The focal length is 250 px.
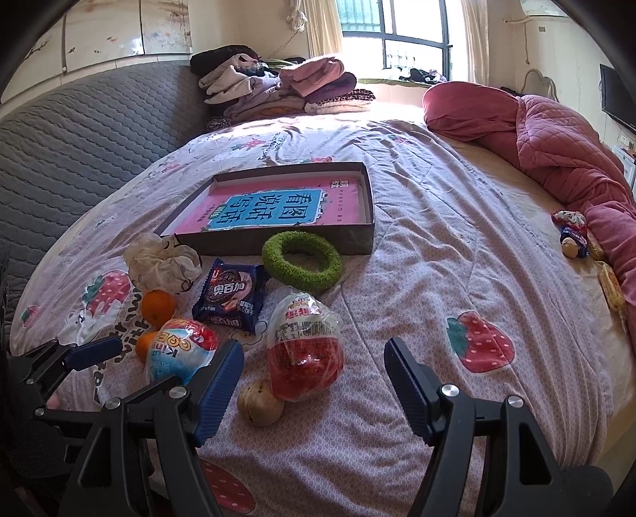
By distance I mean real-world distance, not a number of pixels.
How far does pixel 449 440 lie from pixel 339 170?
0.438 metres

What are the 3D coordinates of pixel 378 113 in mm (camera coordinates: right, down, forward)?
(286, -755, 907)

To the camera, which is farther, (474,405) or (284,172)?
(284,172)

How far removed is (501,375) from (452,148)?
662mm

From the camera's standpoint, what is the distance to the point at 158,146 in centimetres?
84.7

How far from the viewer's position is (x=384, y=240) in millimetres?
276

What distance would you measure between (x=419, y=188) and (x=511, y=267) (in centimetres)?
19.5

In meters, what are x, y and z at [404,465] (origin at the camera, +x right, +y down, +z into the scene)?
(0.058, 0.121, 0.116)

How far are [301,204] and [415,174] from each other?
0.794ft

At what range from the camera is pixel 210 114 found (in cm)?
116.2

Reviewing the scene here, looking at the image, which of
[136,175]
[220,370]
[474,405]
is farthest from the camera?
[136,175]

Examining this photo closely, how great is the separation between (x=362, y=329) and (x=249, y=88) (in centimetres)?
140.1

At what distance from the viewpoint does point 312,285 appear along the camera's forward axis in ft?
0.675

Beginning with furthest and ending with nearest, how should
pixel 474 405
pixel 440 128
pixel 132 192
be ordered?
1. pixel 440 128
2. pixel 132 192
3. pixel 474 405

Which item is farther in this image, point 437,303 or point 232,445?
point 437,303

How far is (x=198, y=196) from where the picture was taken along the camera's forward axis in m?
0.399

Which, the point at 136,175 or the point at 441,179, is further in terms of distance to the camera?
the point at 136,175

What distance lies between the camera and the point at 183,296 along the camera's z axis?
0.239m

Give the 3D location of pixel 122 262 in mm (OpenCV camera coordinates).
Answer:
(-314, -26, 306)

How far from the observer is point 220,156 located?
61.1cm

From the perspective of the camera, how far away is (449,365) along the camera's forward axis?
0.514ft

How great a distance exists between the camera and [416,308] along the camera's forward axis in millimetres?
203

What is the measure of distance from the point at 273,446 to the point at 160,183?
69.3cm
